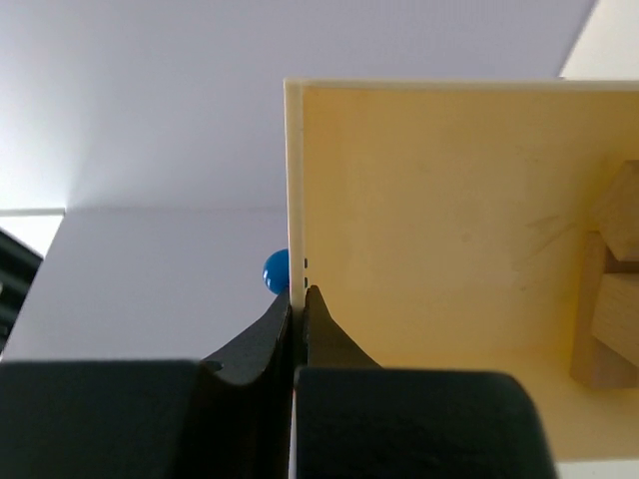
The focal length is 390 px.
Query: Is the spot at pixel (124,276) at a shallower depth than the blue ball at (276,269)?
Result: no
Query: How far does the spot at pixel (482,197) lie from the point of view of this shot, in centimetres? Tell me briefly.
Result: About 19.2 cm.
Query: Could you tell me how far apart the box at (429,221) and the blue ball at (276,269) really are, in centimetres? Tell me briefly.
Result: Looks like 8.3 cm.
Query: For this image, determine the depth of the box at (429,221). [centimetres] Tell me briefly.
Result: Looks like 18.9 cm.
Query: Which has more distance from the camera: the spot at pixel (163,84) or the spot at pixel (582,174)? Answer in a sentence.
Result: I'd go with the spot at pixel (163,84).
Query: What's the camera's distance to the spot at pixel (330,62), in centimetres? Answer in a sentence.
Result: Its depth is about 47.1 cm.
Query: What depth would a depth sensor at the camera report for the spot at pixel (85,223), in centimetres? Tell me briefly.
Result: Close to 74.7 cm.
